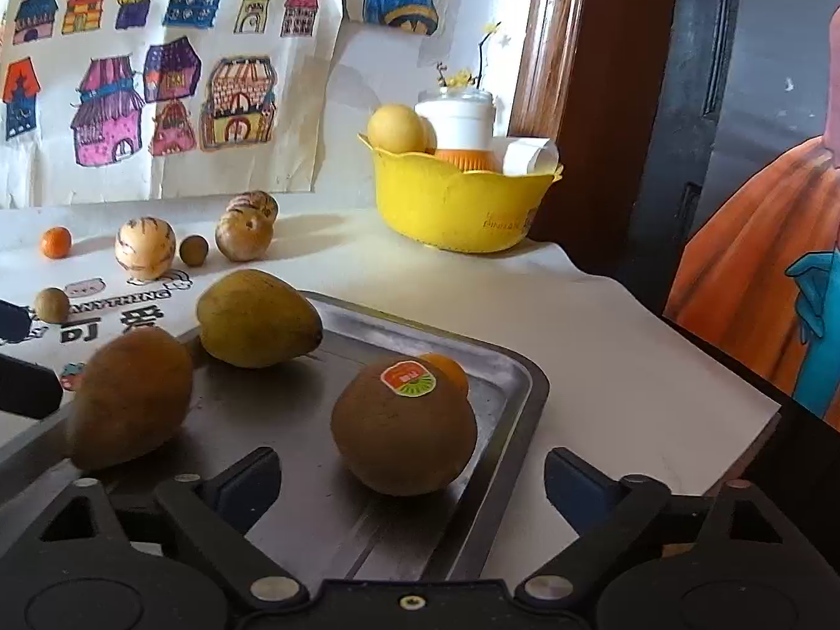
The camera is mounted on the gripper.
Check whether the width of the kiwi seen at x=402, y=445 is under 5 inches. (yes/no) Yes
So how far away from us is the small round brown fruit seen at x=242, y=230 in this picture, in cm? Approx. 36.8 centimeters
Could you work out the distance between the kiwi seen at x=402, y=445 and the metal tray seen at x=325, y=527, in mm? Approx. 47 millimeters
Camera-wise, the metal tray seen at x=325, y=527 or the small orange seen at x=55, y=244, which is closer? The metal tray
